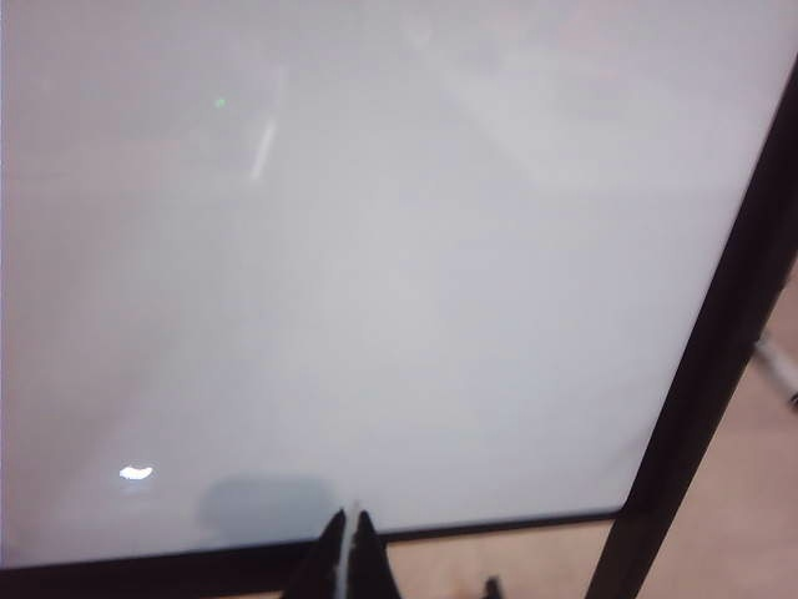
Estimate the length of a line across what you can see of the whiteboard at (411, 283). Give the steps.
Actual span: about 38.1 cm
Edge pixels: (9, 283), (707, 283)
Span in the image = 707 - 9 = 698 px
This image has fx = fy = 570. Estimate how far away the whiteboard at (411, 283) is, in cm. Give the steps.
Distance from the camera = focal length * actual span / span in the image = 570 * 38.1 / 698 = 31.1 cm
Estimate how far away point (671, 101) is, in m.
0.277
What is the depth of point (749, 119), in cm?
28.7
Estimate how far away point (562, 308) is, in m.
0.337
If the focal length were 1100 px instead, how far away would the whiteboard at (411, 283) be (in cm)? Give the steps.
Distance from the camera = focal length * actual span / span in the image = 1100 * 38.1 / 698 = 60.0 cm
